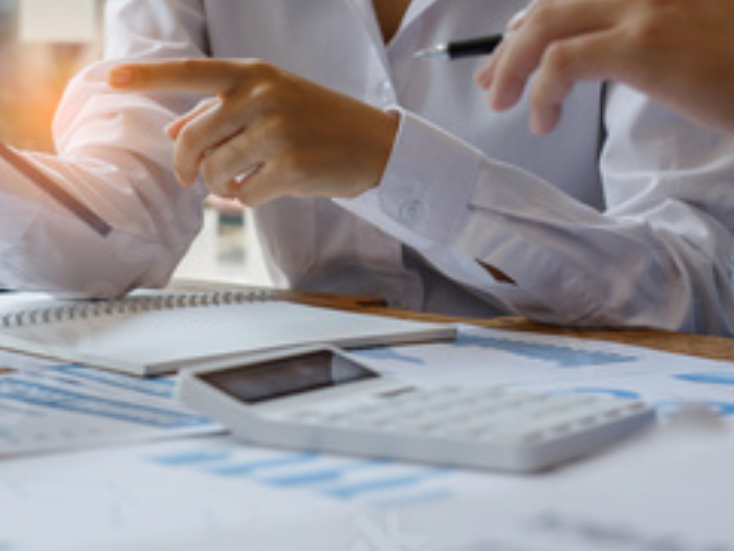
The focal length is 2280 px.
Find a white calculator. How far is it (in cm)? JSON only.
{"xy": [403, 415], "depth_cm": 77.1}
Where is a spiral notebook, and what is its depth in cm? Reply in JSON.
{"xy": [181, 327], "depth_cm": 100.9}
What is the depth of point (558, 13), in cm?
87.7
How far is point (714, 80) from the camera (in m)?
0.848
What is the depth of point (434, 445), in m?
0.750
